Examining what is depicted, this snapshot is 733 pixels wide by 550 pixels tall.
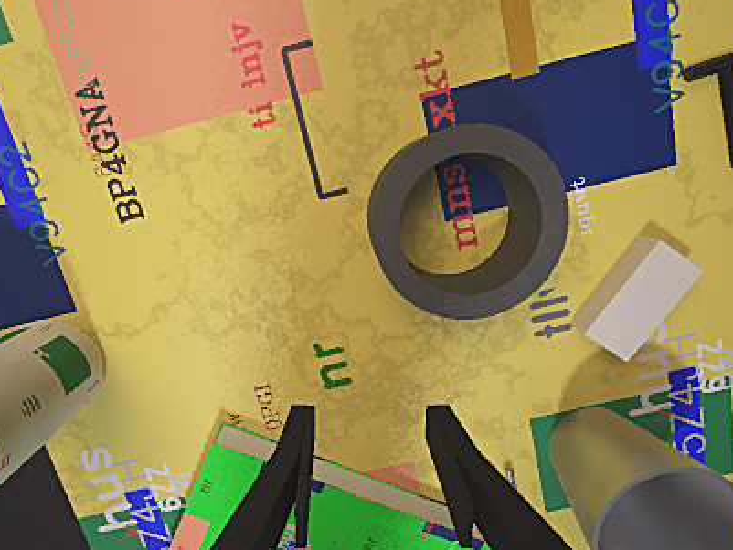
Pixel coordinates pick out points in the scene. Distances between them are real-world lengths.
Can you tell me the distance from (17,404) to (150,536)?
6.84 inches

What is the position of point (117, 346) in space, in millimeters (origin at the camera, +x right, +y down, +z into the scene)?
(-169, 48, 291)

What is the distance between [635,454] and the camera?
259 mm

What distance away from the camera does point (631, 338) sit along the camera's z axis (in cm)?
29.0

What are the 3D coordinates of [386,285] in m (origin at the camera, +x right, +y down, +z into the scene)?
(0.012, 0.007, 0.292)

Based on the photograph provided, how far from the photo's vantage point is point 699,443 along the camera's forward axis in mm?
334

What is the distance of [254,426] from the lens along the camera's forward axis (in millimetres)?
311

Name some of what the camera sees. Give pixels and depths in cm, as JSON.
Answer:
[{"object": "book", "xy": [350, 541], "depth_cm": 30.7}, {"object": "cup", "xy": [653, 519], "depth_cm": 29.7}, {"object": "block", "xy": [637, 296], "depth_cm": 28.4}, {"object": "hex key", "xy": [728, 99], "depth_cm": 27.1}]

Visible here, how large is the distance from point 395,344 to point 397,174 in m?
0.124

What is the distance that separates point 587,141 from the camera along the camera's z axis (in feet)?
0.911

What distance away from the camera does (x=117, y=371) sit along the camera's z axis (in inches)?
11.62

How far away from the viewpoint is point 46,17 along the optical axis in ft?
0.790

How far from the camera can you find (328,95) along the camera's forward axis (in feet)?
0.857
